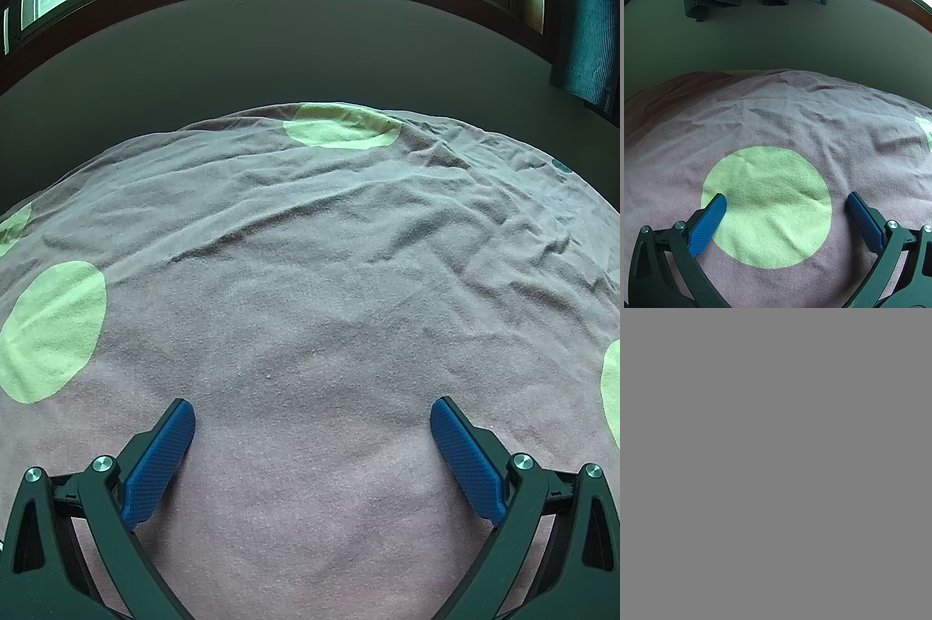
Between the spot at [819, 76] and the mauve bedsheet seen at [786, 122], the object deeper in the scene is the spot at [819, 76].
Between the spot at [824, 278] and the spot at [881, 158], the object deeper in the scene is the spot at [881, 158].
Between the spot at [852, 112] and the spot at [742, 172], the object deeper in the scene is the spot at [852, 112].
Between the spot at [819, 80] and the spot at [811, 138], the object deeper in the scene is the spot at [819, 80].
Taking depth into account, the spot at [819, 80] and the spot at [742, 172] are 0.173 m apart.
